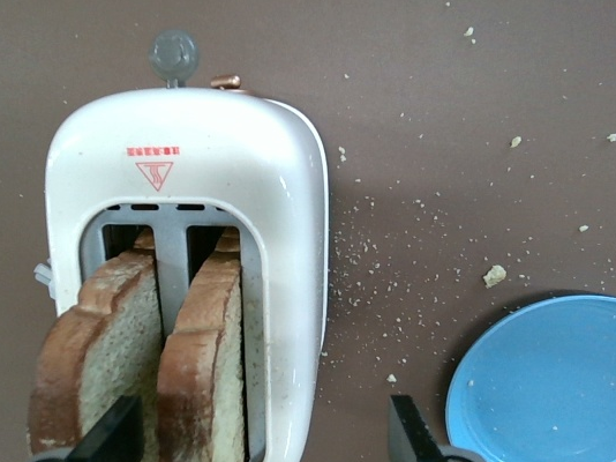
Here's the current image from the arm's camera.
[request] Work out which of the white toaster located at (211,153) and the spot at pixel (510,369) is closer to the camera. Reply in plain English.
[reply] For the white toaster located at (211,153) versus the spot at pixel (510,369), closer to the camera is the white toaster located at (211,153).
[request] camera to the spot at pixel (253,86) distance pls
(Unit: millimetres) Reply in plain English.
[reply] Along the camera's viewing axis, the spot at pixel (253,86) is 343 millimetres out.
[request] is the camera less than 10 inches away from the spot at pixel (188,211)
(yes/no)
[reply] Yes
